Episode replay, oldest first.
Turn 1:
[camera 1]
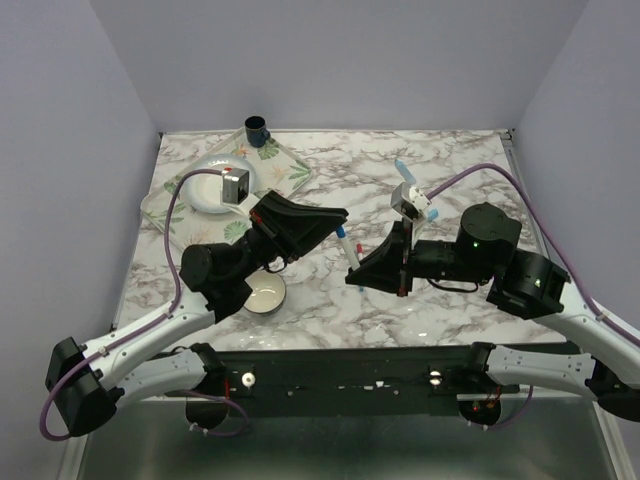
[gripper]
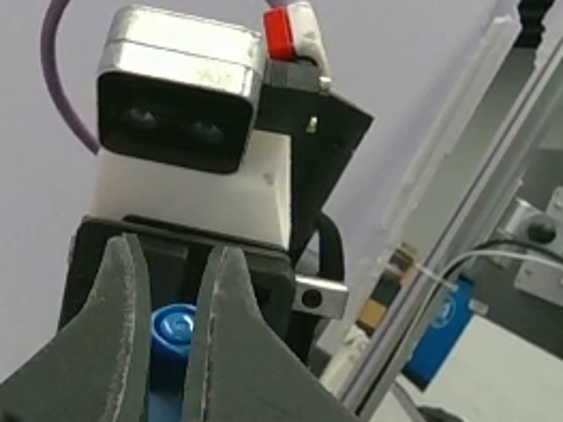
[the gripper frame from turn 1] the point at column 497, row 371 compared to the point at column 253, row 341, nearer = The point at column 253, row 341
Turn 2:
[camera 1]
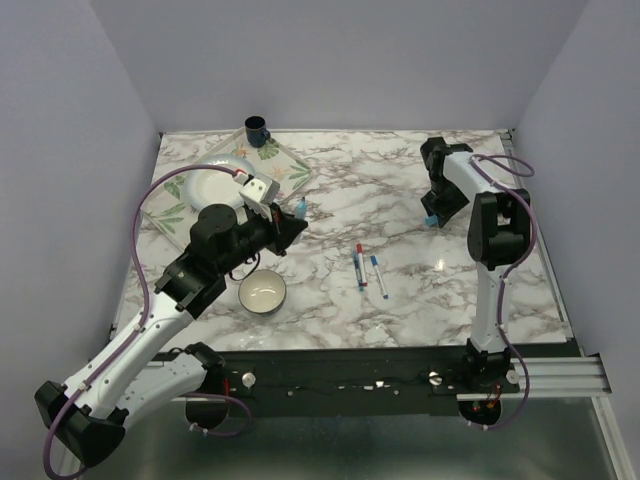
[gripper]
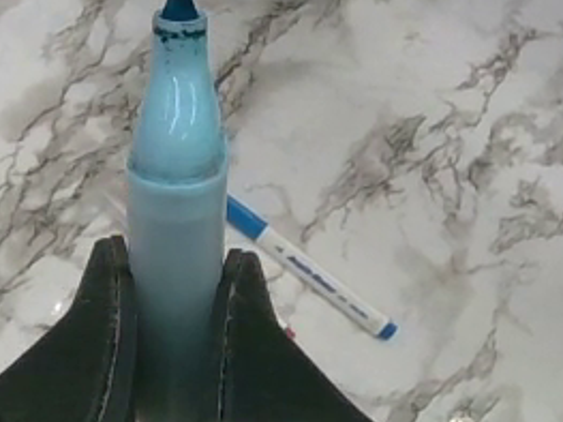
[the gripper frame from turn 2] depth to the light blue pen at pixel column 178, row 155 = 11.1 cm
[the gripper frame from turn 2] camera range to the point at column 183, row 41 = 10.9 cm
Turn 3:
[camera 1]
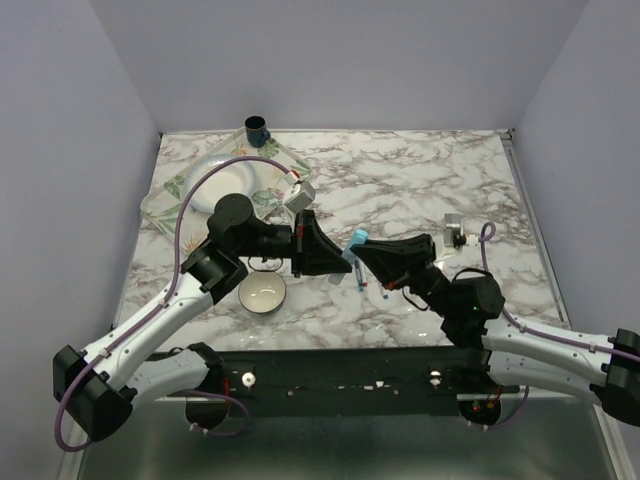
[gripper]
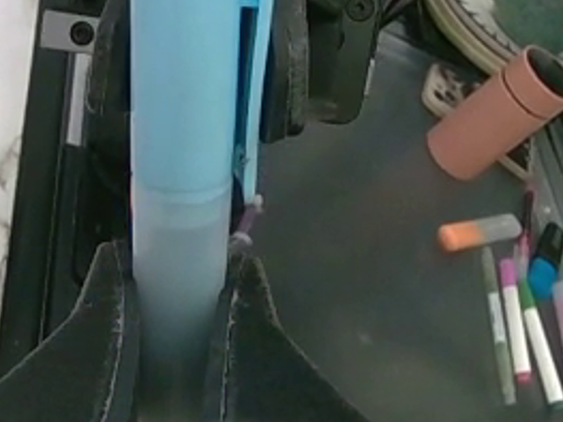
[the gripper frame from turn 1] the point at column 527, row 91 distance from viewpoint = 78.5 cm
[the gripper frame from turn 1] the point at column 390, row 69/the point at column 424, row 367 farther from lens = The point at column 424, row 367
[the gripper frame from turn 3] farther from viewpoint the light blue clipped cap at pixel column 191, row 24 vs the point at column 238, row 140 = The point at column 238, row 140
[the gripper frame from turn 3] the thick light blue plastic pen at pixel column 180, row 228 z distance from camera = 11.7 cm
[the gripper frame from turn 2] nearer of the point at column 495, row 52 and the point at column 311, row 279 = The point at column 311, row 279
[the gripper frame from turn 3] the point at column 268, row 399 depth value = 8.2 cm
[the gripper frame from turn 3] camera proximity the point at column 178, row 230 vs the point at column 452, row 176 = The point at column 178, row 230
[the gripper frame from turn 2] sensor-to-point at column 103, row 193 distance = 46.3 cm
